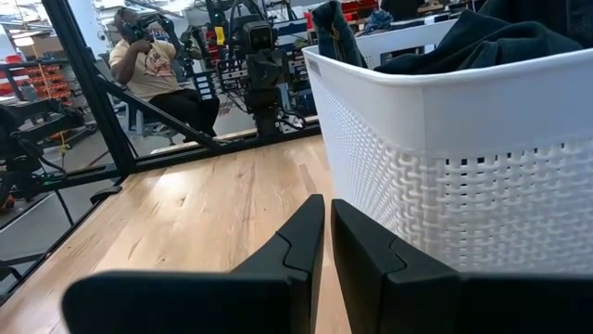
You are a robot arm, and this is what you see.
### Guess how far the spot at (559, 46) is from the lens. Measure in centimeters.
17.5 centimetres

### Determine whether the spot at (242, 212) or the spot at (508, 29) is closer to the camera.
The spot at (508, 29)

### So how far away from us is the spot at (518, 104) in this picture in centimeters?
8.6 centimetres

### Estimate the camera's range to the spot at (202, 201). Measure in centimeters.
54.0 centimetres

